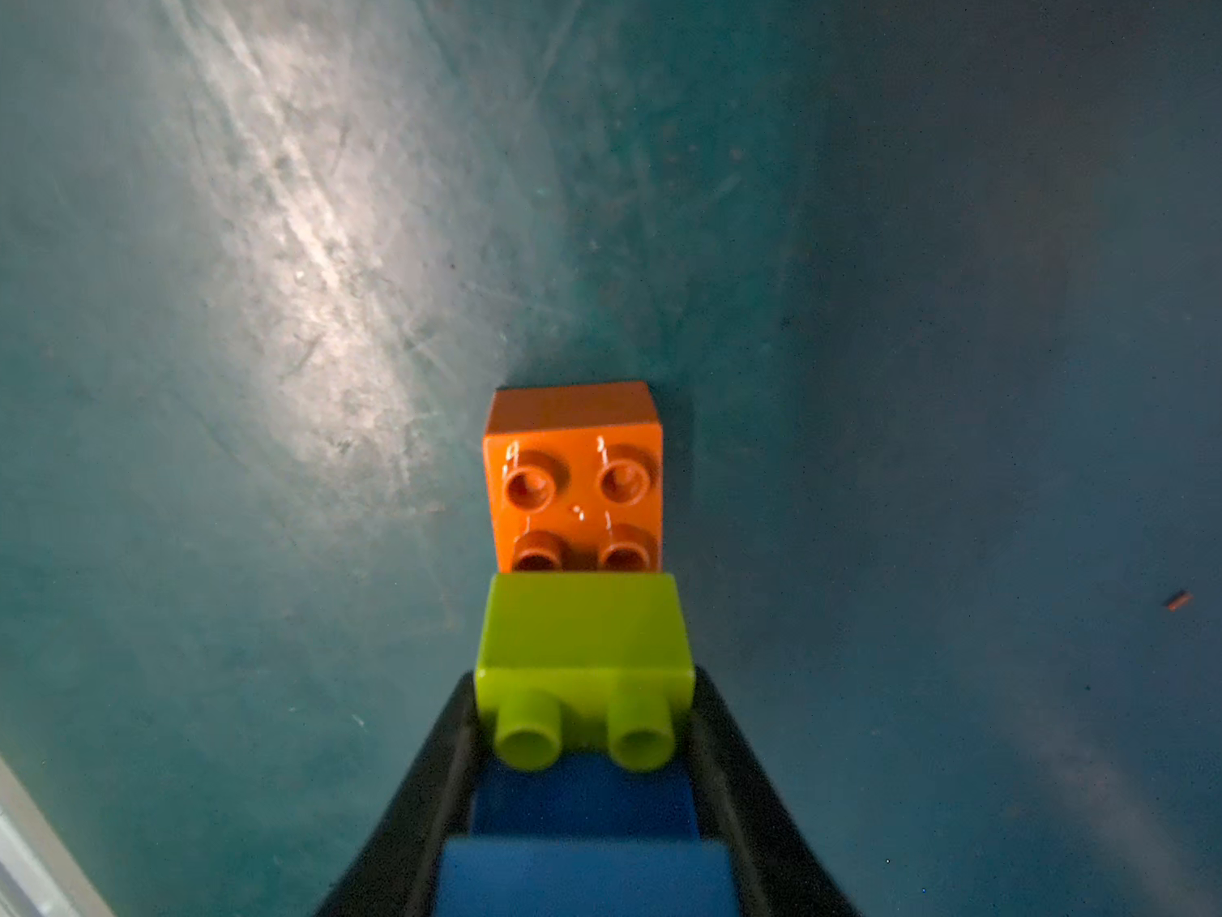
What width must the gripper clear to close on the lime green brick near (585, 675)? Answer in meters. Number only.

0.032

Find the distance between the orange brick near (574, 442) and the camera. Answer in meters. Number only.

0.096

